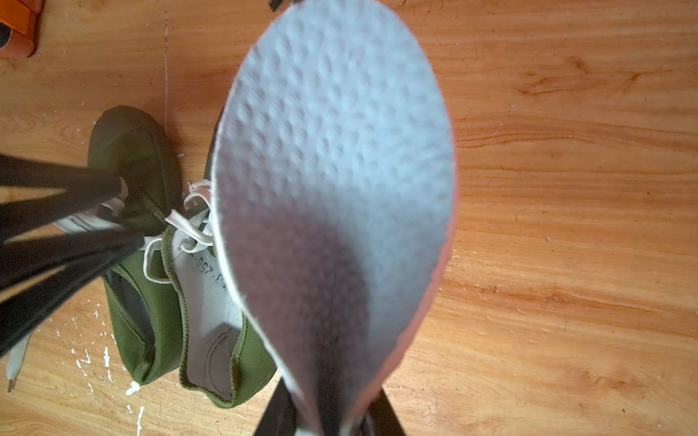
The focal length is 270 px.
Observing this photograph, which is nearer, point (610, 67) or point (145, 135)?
point (610, 67)

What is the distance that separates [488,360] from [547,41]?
260 millimetres

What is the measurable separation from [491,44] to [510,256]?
17.7 centimetres

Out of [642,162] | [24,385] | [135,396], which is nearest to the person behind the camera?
[642,162]

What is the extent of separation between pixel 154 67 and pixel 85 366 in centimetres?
34.2

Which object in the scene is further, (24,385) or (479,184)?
(24,385)

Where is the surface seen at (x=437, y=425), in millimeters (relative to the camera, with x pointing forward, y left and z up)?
(240, -75, -168)

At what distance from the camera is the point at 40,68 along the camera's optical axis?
338 mm

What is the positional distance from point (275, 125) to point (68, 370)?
1.449ft

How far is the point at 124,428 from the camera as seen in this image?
0.284m

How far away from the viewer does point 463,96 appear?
0.256 meters

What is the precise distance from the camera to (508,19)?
25.4cm

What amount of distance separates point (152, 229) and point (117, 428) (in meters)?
0.231

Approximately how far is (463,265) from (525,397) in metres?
0.109

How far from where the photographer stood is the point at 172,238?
0.210 metres

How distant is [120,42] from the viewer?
31.9 cm

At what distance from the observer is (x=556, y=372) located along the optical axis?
0.756 feet

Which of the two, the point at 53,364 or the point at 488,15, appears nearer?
the point at 488,15

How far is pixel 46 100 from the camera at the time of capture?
0.332 meters

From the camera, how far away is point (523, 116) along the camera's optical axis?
0.247 meters

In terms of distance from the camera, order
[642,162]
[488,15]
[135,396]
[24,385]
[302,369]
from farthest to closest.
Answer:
[24,385] > [135,396] > [488,15] > [642,162] > [302,369]

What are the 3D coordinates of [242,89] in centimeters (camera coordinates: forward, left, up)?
(6.4, 2.6, 2.9)

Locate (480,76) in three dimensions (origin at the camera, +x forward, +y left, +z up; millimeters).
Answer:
(255, -117, 118)
